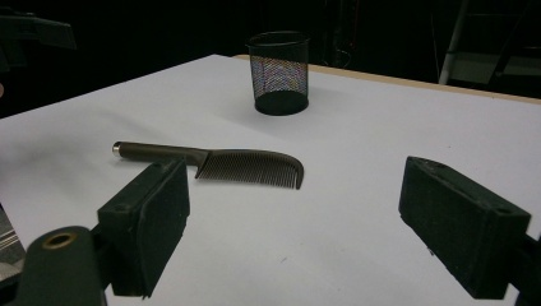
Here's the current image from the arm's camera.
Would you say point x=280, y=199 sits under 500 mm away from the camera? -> Yes.
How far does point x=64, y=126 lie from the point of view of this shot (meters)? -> Roughly 0.415 m.
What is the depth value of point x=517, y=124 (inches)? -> Roughly 12.9 in.
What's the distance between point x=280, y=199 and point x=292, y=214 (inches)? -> Roughly 0.9 in.
